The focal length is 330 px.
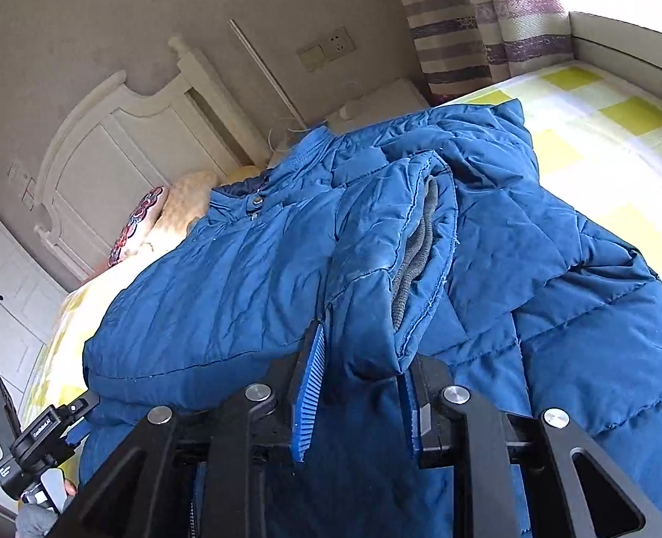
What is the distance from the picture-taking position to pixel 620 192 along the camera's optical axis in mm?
145

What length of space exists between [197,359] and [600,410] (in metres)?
0.183

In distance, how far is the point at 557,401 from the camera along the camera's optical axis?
0.092 meters

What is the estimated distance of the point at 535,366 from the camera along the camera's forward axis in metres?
0.105

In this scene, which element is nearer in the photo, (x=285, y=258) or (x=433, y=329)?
(x=433, y=329)

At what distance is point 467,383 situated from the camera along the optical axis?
11.6 centimetres

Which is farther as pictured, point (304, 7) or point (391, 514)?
point (304, 7)

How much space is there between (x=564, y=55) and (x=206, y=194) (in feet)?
3.487

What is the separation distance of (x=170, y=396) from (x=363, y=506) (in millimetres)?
116

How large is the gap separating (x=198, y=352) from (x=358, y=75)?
1.020m

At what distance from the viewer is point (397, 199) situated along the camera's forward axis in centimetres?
14.9

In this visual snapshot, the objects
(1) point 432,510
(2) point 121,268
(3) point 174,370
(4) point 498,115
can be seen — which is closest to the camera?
(1) point 432,510

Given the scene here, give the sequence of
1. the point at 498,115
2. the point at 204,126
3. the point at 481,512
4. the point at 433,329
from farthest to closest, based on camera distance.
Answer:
the point at 204,126
the point at 498,115
the point at 433,329
the point at 481,512

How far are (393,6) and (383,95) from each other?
1.000 feet

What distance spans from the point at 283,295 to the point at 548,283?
12.0 centimetres

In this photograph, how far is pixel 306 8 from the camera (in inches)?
30.06

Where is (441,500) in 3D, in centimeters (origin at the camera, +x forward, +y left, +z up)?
(9.3, -3.7, -8.5)

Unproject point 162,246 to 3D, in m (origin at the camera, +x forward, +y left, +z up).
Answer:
(0.892, 0.508, 0.060)

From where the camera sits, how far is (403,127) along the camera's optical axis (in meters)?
0.282

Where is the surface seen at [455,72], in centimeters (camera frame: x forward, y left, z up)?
(60.3, -27.1, 44.3)

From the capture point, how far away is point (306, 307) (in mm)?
147

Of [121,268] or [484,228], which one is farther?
[121,268]

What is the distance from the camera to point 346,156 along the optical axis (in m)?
0.300
